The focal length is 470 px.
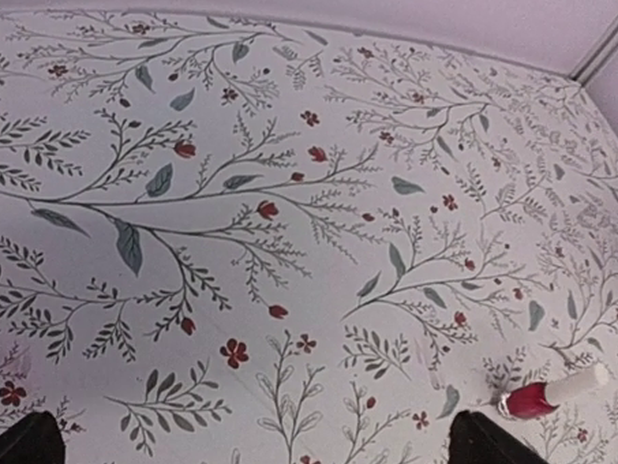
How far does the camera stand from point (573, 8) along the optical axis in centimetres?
59.7

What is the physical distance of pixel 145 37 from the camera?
1.207ft

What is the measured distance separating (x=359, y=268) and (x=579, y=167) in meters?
0.402

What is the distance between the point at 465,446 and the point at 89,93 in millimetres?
336

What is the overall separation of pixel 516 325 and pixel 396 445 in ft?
0.509

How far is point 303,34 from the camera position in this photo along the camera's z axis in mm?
451

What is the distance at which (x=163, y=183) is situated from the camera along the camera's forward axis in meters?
0.300

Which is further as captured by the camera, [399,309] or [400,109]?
[400,109]

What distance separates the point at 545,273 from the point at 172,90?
369 millimetres

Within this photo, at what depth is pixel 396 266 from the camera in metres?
0.339

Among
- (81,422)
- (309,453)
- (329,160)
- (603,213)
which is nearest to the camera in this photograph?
(81,422)

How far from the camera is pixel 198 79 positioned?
1.191 ft

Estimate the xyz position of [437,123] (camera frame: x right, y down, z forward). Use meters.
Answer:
(0.132, -0.109, 0.455)

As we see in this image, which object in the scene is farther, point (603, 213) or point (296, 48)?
point (603, 213)

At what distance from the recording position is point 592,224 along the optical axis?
19.04 inches

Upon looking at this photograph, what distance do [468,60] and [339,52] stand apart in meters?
0.213

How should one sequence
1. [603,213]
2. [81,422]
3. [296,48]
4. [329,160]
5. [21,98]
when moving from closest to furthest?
[81,422] < [21,98] < [329,160] < [296,48] < [603,213]

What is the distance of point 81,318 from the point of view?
0.235 meters

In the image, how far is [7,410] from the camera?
0.634 ft

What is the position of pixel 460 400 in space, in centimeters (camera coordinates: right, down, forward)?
(10.7, 11.7, 30.0)

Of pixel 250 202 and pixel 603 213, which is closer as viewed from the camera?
pixel 250 202

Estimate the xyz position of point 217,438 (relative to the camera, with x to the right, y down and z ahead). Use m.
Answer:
(-0.047, 0.112, 0.232)

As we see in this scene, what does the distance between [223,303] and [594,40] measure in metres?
0.796
